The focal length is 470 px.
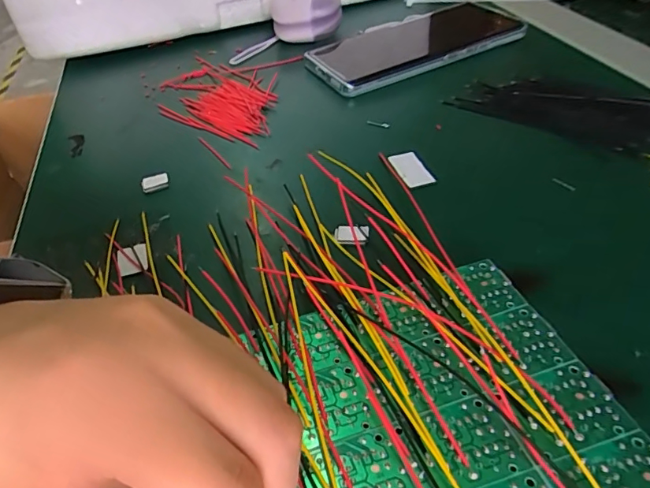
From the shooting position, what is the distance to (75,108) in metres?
0.411

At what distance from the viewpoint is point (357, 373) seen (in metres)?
0.168

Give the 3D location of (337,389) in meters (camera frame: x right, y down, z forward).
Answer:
(0.003, 0.050, 0.163)

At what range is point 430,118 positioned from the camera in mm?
316

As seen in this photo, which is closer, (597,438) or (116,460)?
(116,460)

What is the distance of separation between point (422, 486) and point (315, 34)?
1.159 ft

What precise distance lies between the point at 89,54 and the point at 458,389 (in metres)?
0.416

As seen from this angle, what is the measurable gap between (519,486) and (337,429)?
53 millimetres

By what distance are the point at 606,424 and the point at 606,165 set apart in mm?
173

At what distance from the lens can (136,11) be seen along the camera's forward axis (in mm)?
386

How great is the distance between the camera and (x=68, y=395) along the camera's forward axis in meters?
0.092

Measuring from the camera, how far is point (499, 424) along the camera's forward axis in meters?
0.154

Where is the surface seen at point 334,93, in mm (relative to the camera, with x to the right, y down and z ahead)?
(5, -109, 341)

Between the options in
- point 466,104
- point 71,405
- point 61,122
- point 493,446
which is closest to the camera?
point 71,405

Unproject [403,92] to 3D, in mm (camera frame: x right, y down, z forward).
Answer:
(53, -107, 339)

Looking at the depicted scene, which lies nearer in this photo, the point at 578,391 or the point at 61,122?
the point at 578,391

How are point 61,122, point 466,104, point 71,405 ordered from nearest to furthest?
point 71,405 < point 466,104 < point 61,122

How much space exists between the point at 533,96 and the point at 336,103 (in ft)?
0.409

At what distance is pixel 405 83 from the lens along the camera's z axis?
34.2 centimetres

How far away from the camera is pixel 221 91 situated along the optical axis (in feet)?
1.114

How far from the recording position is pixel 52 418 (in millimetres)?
91

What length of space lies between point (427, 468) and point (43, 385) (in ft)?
0.358

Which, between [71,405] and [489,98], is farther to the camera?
[489,98]
